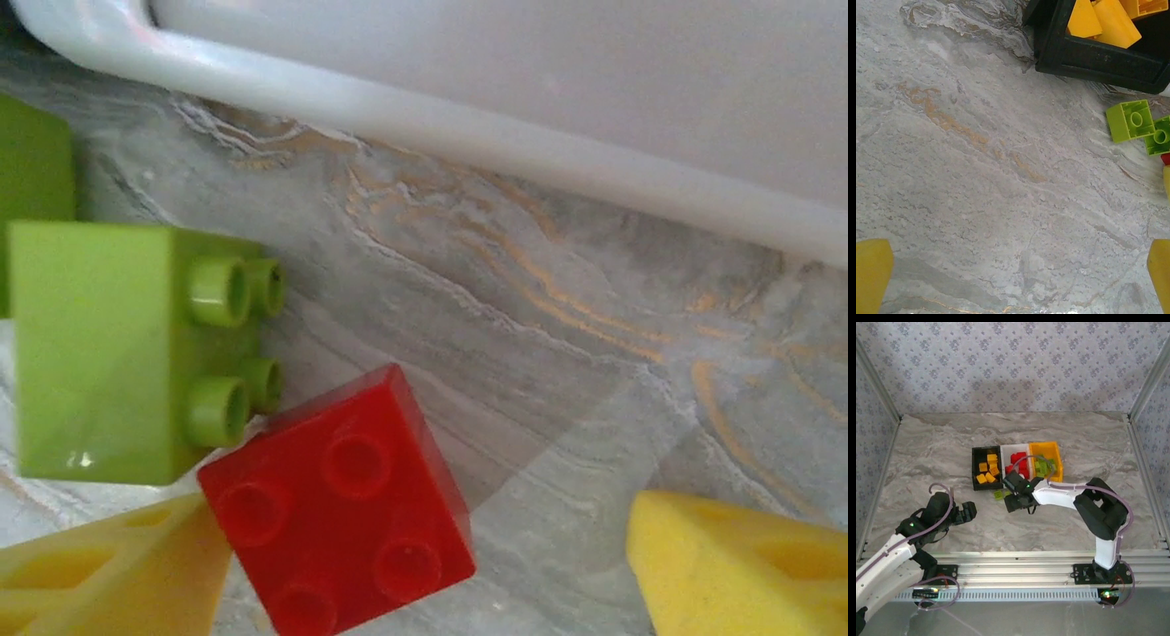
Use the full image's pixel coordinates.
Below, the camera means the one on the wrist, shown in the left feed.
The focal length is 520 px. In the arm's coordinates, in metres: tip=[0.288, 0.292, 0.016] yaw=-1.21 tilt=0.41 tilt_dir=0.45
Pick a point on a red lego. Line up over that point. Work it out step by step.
Red lego: pixel (339, 510)
Spot straight below the gripper: (431, 514)
Offset right in the picture ≈ -0.012 m
Offset up in the picture ≈ 0.009 m
Picture right, in the arm's axes = (cos(yaw), sin(yaw)) = (cos(-1.21), sin(-1.21)) = (0.353, -0.936)
Picture up, in the arm's axes = (-sin(yaw), cos(yaw)) = (0.936, 0.353)
Move = offset right · picture right + offset up · picture up = -0.012 · (0.353, -0.936) + 0.009 · (0.936, 0.353) = (0.004, 0.014) m
Target = tip + move = (0.288, 0.292) + (0.004, 0.014) = (0.292, 0.306) m
Distance to move = √(0.004² + 0.014²) = 0.015 m
Lined up before moving (within 0.02 m)? 0.015 < 0.02, so yes
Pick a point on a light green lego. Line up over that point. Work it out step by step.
Light green lego: pixel (113, 347)
Spot straight below the gripper: (431, 514)
Offset right in the picture ≈ -0.035 m
Offset up in the picture ≈ 0.034 m
Picture right, in the arm's axes = (cos(yaw), sin(yaw)) = (cos(-1.21), sin(-1.21)) = (0.353, -0.936)
Picture up, in the arm's axes = (-sin(yaw), cos(yaw)) = (0.936, 0.353)
Move = offset right · picture right + offset up · picture up = -0.035 · (0.353, -0.936) + 0.034 · (0.936, 0.353) = (0.019, 0.045) m
Target = tip + move = (0.288, 0.292) + (0.019, 0.045) = (0.307, 0.337) m
Distance to move = √(0.019² + 0.045²) = 0.049 m
Lined up before moving (within 0.02 m)? 0.049 ≥ 0.02, so no
